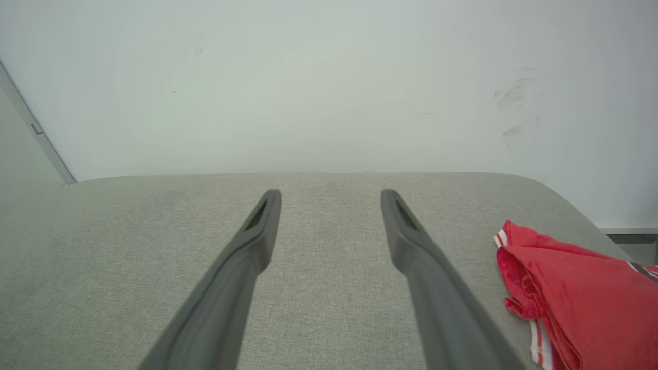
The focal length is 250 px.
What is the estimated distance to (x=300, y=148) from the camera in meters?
0.696

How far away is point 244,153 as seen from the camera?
2.387 ft

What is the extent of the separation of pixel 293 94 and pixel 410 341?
566 mm

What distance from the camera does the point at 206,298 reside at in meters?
0.063

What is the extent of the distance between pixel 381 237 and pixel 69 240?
0.482m

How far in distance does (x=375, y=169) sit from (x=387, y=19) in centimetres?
35.6

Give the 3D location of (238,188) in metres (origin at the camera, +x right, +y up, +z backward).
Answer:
(-0.170, -0.014, -0.479)

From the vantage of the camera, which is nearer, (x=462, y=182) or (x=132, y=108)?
(x=462, y=182)

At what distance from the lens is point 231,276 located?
69mm

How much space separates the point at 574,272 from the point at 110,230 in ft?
1.984

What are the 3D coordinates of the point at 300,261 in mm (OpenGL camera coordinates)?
(-32, -98, -303)

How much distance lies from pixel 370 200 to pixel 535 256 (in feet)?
0.724

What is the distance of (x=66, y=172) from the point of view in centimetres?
86.1

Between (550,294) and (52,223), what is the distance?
0.729 meters

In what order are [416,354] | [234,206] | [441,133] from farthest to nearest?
[441,133] → [234,206] → [416,354]

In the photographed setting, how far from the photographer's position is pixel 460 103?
0.586 meters

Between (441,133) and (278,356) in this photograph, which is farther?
(441,133)

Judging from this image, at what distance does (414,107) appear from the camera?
1.982 ft

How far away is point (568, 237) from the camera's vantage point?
319 mm

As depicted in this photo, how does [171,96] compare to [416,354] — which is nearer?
[416,354]

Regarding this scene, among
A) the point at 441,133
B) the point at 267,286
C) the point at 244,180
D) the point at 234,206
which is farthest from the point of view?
the point at 441,133

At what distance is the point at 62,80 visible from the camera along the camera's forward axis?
687 mm

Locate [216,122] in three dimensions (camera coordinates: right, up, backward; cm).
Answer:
(-30.8, 16.3, -69.0)
